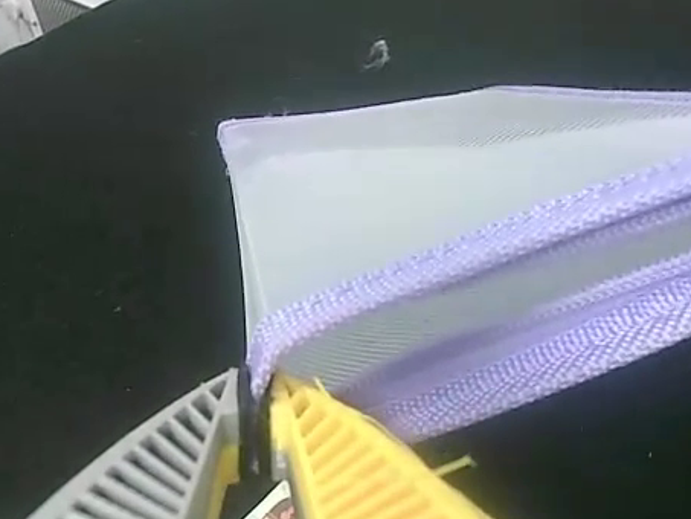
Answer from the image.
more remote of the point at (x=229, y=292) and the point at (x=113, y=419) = the point at (x=229, y=292)
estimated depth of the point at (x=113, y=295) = 29 cm
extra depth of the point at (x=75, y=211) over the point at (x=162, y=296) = 4 cm
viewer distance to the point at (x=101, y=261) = 30 cm
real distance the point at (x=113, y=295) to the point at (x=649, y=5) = 35 cm
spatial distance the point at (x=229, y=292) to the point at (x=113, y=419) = 7 cm
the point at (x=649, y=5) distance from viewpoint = 42 cm
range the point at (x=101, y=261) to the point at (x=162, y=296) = 4 cm
